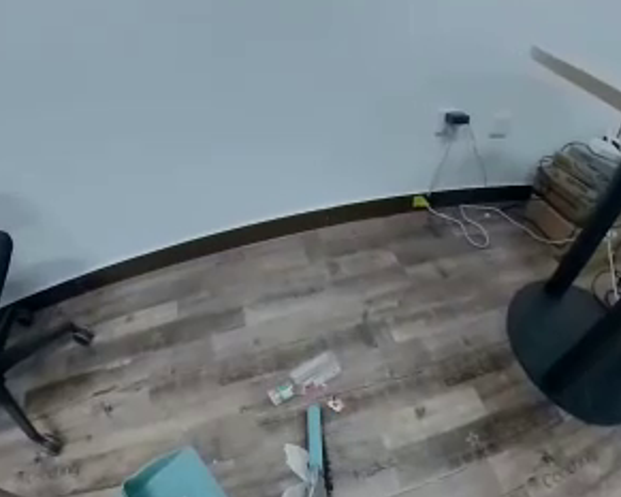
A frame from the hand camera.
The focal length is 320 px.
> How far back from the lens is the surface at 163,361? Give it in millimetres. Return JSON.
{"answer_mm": 887}
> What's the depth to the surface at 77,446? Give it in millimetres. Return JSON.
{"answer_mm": 676}
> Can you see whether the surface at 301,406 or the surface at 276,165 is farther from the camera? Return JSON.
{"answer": "surface at 276,165"}
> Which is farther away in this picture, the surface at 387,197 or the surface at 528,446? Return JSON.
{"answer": "surface at 387,197"}
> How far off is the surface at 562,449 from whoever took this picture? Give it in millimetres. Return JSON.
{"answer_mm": 616}
